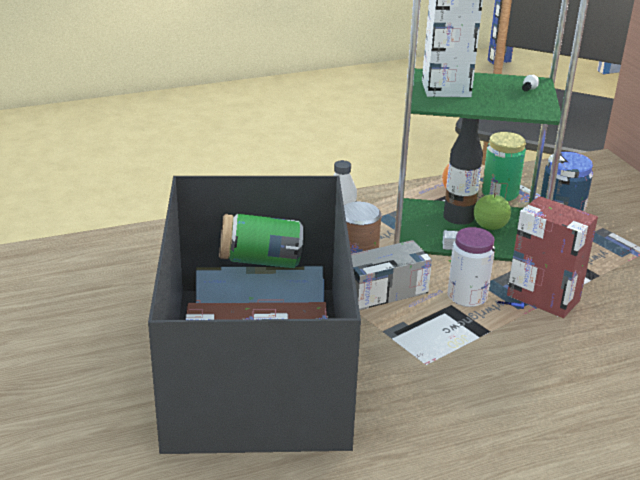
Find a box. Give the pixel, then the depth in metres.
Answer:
(259, 284), 1.455 metres

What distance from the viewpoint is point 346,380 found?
120.1 cm

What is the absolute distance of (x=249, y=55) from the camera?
4.050 m

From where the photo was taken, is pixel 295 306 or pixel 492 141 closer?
pixel 295 306

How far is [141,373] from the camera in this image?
139.2cm

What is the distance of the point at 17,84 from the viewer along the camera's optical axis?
3.728 meters

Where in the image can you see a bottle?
(463, 174)

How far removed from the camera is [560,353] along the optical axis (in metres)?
1.460

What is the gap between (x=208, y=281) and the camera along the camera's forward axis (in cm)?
145.1

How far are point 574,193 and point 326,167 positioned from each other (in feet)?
5.777

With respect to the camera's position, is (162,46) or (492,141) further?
(162,46)

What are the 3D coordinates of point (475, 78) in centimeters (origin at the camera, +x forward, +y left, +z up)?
(167.7, -27.9, 29.0)

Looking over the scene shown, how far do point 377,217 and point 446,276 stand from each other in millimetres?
167

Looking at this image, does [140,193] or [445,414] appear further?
[140,193]

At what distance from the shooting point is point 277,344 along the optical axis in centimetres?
116.5

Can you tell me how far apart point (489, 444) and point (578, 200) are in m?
0.613

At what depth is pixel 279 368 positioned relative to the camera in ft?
3.888

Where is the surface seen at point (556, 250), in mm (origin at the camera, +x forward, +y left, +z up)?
(1490, -377, -17)

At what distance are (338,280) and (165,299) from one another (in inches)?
11.27
